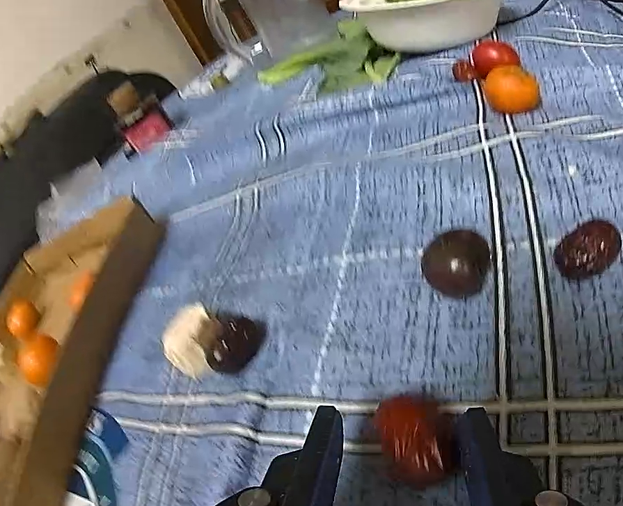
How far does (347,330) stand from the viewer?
0.551ft

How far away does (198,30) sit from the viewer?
136.3 centimetres

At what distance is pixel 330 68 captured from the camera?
383 mm

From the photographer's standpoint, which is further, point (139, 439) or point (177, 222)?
point (177, 222)

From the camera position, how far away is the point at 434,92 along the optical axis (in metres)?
0.27

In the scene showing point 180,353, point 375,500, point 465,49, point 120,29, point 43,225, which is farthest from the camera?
point 120,29

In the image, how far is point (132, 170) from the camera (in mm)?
440

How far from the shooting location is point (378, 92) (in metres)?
0.30

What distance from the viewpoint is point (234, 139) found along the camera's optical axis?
1.195ft

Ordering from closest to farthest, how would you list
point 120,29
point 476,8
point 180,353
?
point 180,353 → point 476,8 → point 120,29

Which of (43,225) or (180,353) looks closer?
(180,353)

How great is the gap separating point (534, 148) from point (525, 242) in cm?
6.3

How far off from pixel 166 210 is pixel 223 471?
0.23 m

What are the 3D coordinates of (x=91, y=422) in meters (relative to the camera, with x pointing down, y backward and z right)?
(0.090, -0.208, -0.131)

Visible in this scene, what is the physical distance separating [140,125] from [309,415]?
422 millimetres

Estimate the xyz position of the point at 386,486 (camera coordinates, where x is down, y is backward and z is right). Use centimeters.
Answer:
(7.3, -11.8, 2.1)

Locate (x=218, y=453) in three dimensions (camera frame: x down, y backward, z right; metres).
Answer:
(0.078, -0.156, -0.040)

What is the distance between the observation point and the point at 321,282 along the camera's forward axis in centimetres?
19.4

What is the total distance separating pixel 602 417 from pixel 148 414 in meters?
0.19

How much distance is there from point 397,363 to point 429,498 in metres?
0.05

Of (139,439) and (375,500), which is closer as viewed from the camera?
(375,500)

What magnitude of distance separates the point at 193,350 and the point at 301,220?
0.301 feet

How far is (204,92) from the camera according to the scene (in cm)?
55.0
